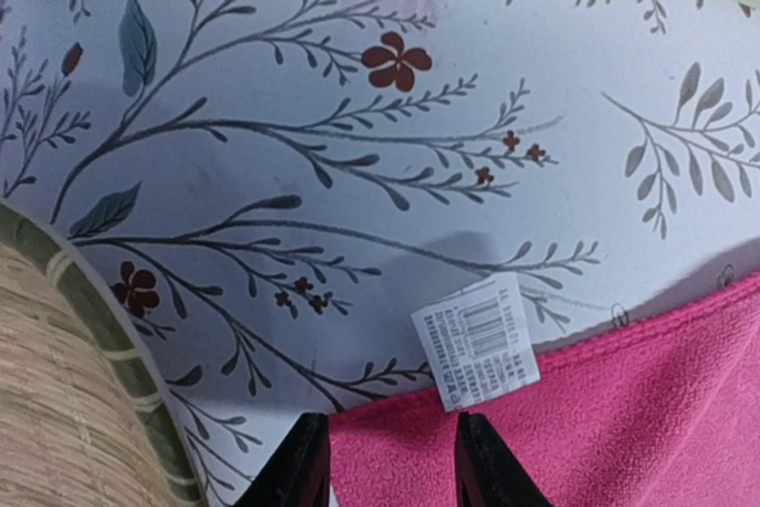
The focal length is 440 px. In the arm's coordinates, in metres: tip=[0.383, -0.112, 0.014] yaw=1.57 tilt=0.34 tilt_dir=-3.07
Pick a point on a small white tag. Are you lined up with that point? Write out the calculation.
Small white tag: pixel (474, 333)
Spot straight below the gripper: (393, 410)
Error right in the picture ~ 0.020 m
Error up in the picture ~ 0.021 m
Picture right, in the arm's axes = (cos(yaw), sin(yaw)) = (cos(1.57), sin(1.57)) = (0.001, 1.000)
Picture up, in the arm's axes = (-sin(yaw), cos(yaw)) = (-1.000, 0.001)
Move = error right * picture right + error up * picture up = 0.020 * (0.001, 1.000) + 0.021 * (-1.000, 0.001) = (-0.021, 0.020) m
Target = tip + move = (0.383, -0.112) + (-0.021, 0.020) = (0.362, -0.092) m
Distance to move = sqrt((-0.021)**2 + 0.020**2) = 0.029 m
Lined up (within 0.02 m)? 0.029 >= 0.02, so no
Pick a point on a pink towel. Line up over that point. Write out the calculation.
Pink towel: pixel (668, 419)
Spot straight below the gripper: (393, 410)
Error right in the picture ~ 0.075 m
Error up in the picture ~ -0.006 m
Picture right, in the arm's axes = (cos(yaw), sin(yaw)) = (cos(1.57), sin(1.57)) = (0.001, 1.000)
Picture up, in the arm's axes = (-sin(yaw), cos(yaw)) = (-1.000, 0.001)
Move = error right * picture right + error up * picture up = 0.075 * (0.001, 1.000) + (-0.006) * (-1.000, 0.001) = (0.006, 0.075) m
Target = tip + move = (0.383, -0.112) + (0.006, 0.075) = (0.389, -0.037) m
Distance to move = sqrt(0.006**2 + 0.075**2) = 0.075 m
Lined up already (within 0.02 m)? 0.075 >= 0.02, so no
